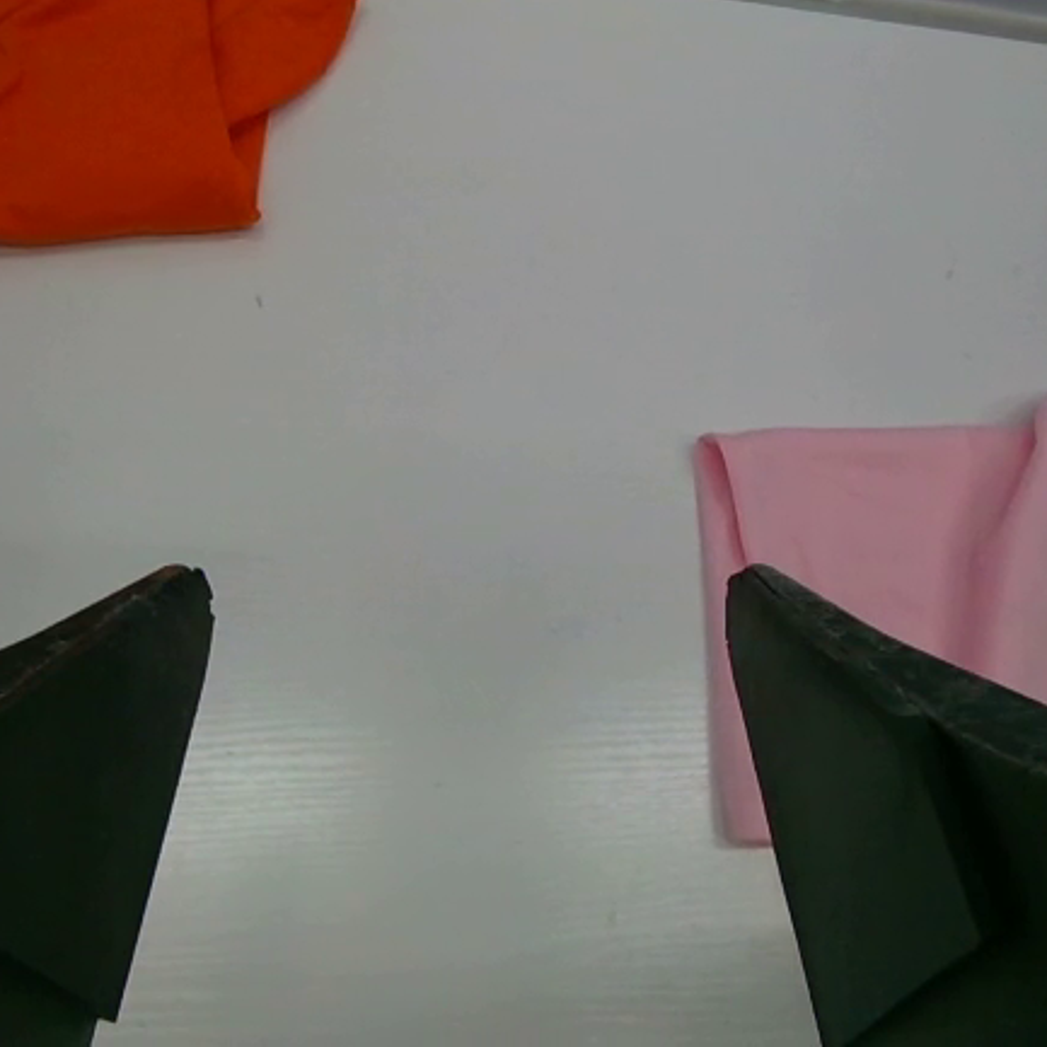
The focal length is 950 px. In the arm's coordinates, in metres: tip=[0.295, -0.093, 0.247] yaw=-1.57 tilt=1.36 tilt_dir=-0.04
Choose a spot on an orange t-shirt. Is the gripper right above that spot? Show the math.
Orange t-shirt: at (25, 68)
Going straight down, the gripper lands at: (386, 801)
Gap right in the picture ≈ -0.182 m
Gap up in the picture ≈ 0.308 m
Picture right, in the arm's axes = (cos(yaw), sin(yaw)) = (cos(-1.57), sin(-1.57)) = (0.001, -1.000)
Picture up, in the arm's axes = (-sin(yaw), cos(yaw)) = (1.000, 0.001)
Move = gap right * picture right + gap up * picture up = -0.182 * (0.001, -1.000) + 0.308 * (1.000, 0.001) = (0.308, 0.182) m
New position = tip + move = (0.295, -0.093) + (0.308, 0.182) = (0.603, 0.089) m
Length of the move = sqrt(0.308^2 + 0.182^2) = 0.358 m
Lined up (within 0.02 m)? 0.358 >= 0.02, so no
